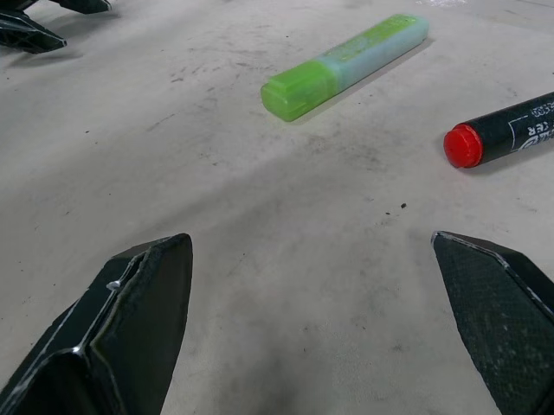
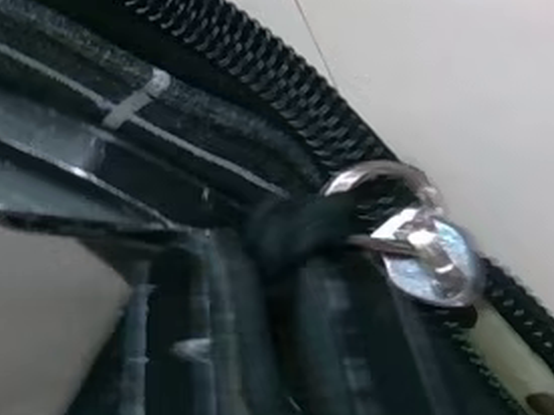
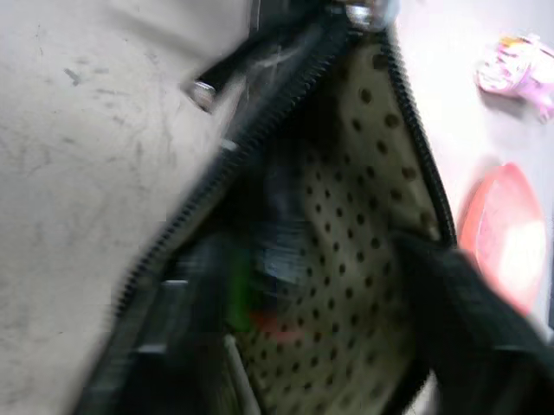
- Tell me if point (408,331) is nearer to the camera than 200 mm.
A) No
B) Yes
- B
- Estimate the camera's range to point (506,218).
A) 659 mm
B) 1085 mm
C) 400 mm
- C
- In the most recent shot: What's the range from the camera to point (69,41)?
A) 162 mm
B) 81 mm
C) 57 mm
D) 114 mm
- A
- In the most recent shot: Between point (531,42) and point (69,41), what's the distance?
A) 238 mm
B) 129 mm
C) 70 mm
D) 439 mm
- D
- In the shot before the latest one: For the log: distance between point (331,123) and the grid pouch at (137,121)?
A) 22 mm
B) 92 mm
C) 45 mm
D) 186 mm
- A
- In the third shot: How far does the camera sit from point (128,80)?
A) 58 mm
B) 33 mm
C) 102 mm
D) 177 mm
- D
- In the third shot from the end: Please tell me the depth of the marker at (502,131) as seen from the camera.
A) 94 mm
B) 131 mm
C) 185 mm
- B
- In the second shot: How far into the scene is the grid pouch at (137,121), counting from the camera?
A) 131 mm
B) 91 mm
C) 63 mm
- B
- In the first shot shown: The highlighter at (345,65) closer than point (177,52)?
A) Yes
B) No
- A
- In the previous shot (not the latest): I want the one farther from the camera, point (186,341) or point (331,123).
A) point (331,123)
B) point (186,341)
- A
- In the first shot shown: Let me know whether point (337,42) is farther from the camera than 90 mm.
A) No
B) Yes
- B
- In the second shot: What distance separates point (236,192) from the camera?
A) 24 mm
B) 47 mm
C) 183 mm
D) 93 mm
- D
